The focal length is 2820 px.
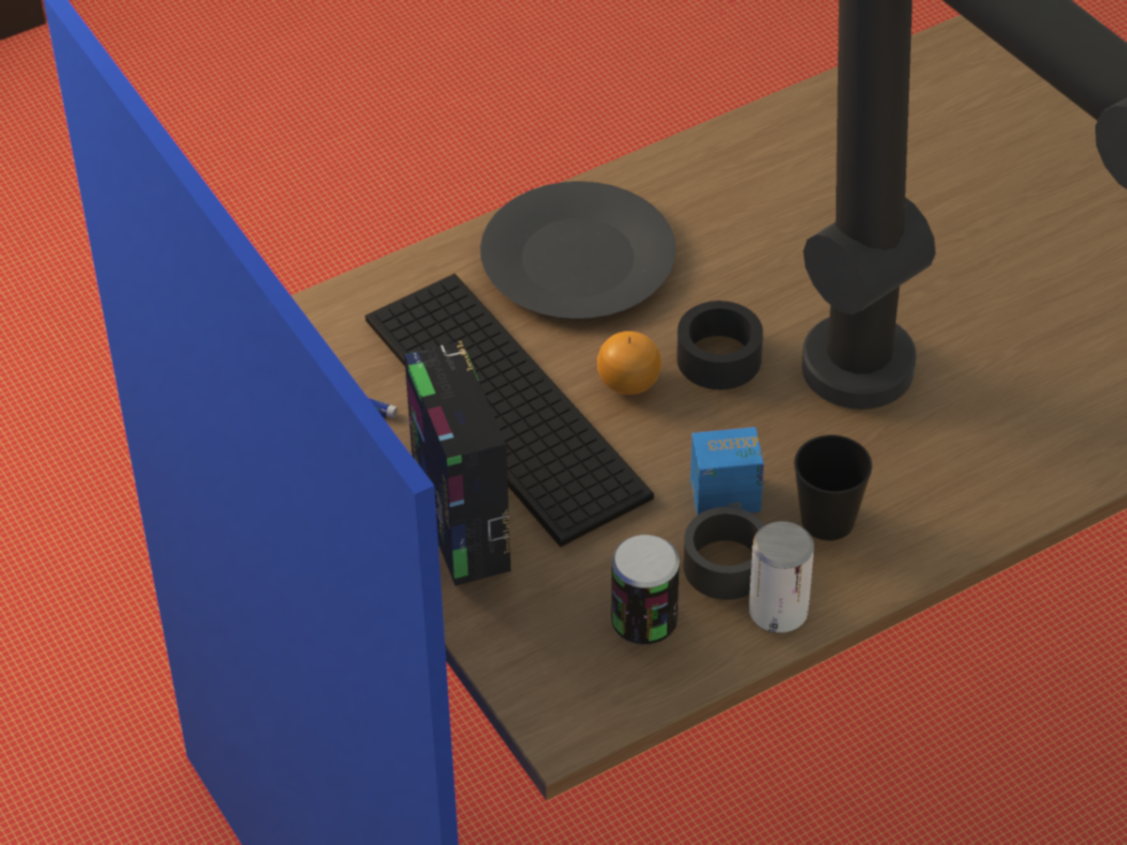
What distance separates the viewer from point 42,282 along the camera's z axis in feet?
15.341

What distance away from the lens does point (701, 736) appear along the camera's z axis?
4.046 meters

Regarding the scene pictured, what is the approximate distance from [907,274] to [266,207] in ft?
5.929

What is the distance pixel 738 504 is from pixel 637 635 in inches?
8.84

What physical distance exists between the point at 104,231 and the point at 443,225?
1.612 m

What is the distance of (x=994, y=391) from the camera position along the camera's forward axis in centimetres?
337.1

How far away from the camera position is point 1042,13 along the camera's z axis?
283.1 centimetres

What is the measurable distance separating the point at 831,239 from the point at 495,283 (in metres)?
0.480

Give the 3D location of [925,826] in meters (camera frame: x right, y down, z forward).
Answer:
(0.506, 0.565, 3.939)

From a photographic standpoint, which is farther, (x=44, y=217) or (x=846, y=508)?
(x=44, y=217)

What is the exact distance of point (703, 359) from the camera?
10.979ft

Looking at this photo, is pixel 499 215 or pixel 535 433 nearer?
pixel 535 433

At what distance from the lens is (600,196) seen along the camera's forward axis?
11.758 ft

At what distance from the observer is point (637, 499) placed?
3.246 m

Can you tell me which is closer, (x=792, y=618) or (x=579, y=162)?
(x=792, y=618)

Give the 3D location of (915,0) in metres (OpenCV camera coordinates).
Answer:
(0.641, -0.769, 5.138)

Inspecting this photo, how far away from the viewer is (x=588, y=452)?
3291 millimetres
